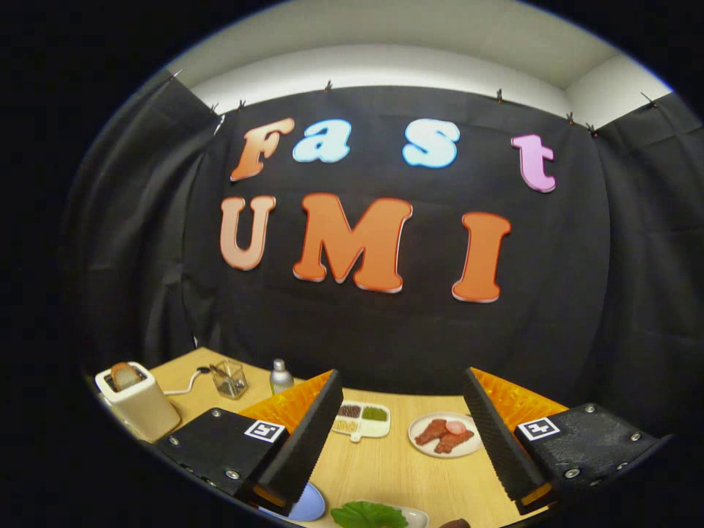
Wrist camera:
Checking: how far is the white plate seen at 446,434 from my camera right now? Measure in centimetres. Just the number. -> 40.2
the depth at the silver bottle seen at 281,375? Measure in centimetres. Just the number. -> 52.0
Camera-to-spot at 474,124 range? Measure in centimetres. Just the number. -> 62.4
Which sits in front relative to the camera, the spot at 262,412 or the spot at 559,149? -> spot at 262,412
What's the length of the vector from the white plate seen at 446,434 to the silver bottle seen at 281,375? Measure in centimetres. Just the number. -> 43.4
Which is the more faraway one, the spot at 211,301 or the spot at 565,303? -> spot at 211,301
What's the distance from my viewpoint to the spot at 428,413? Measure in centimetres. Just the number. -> 48.8
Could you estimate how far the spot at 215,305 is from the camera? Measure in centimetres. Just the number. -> 107.1
